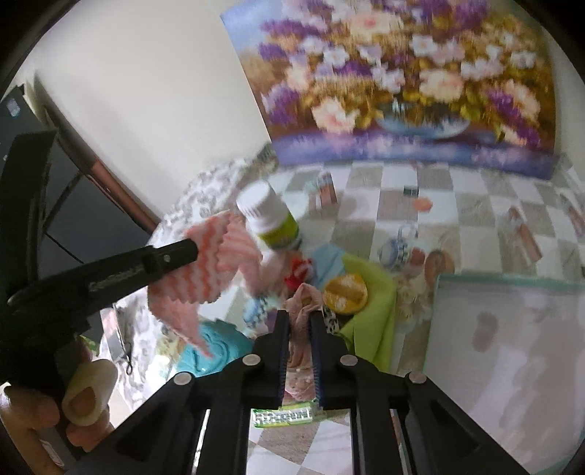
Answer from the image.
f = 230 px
**Question:** Ranking the green packet at 283,417 and the white pill bottle at 268,217 by distance from the camera, which comes out farther?
a. the white pill bottle
b. the green packet
**Answer:** a. the white pill bottle

**Question:** So how far away from us is the light blue cloth at 328,258 in this picture?
a. 1284 millimeters
b. 289 millimeters
c. 781 millimeters
d. 475 millimeters
**Answer:** b. 289 millimeters

**Question:** Camera-to-round yellow tin at 345,292 range?
a. 55 millimeters
b. 243 millimeters
c. 148 millimeters
d. 91 millimeters
**Answer:** b. 243 millimeters

**Question:** Which is at a greater distance from the camera, the lime-green cloth at 372,322 or point 326,203?
a. the lime-green cloth at 372,322
b. point 326,203
**Answer:** b. point 326,203

**Question:** Give me the range from the camera to point 259,326.
a. 169 millimeters
b. 96 millimeters
c. 295 millimeters
**Answer:** c. 295 millimeters

**Question:** Camera distance of point 456,326?
a. 407 millimeters
b. 42 millimeters
c. 90 millimeters
d. 191 millimeters
**Answer:** d. 191 millimeters

